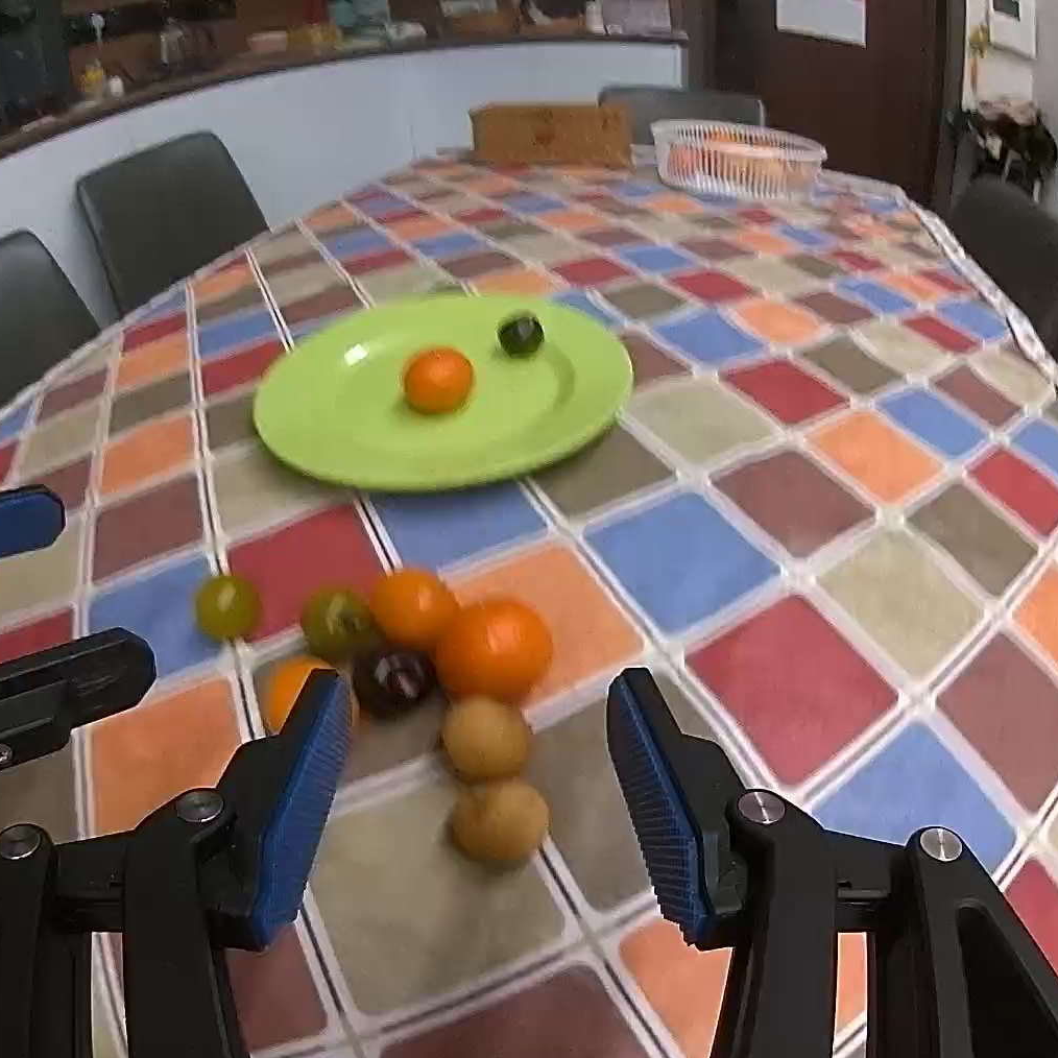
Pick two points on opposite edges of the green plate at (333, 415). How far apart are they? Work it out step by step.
True span: about 21.6 cm
Edges: (254, 419), (630, 364)
Span in pixels = sqrt((630 - 254)^2 + (419 - 364)^2) = 380 px
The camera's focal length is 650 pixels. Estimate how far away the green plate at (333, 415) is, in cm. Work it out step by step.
Depth = focal length * true span / span in pixels = 650 * 21.6 / 380 = 36.9 cm
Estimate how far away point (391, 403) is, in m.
0.372
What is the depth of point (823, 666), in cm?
21.7
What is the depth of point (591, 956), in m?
0.151
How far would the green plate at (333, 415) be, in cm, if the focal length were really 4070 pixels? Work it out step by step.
Depth = focal length * true span / span in pixels = 4070 * 21.6 / 380 = 231.3 cm
